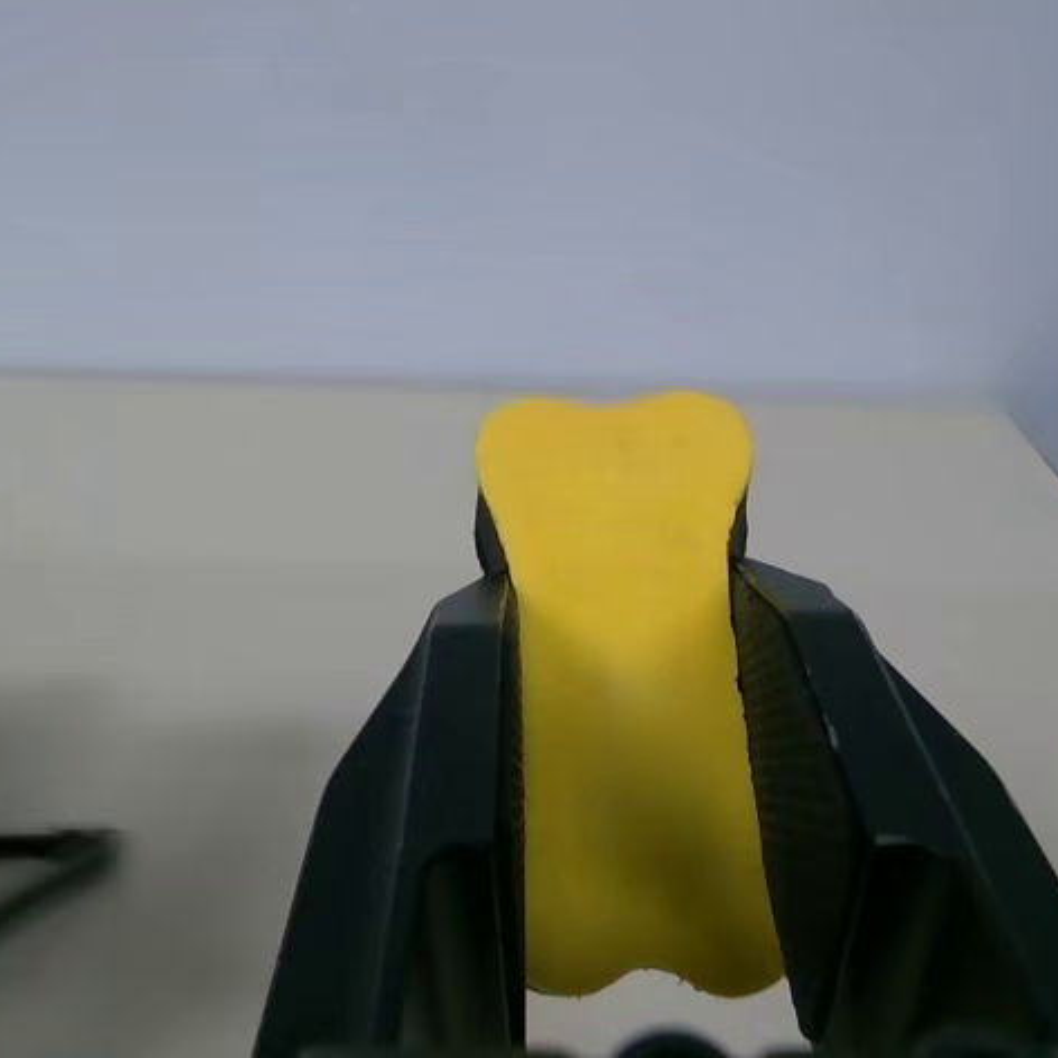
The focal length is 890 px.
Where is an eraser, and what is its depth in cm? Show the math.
Position in the image: (630, 700)
Endpoints: (612, 404), (644, 970)
Span in pixels = √((644 − 612)² + (970 − 404)²) = 567 px
Physical span ≈ 6.0 cm
Depth = focal length × physical span ÷ span in pixels = 890 × 6.0 ÷ 567 = 9.4 cm
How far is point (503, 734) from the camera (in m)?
0.068
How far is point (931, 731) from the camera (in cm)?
6.6
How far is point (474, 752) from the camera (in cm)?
6.5
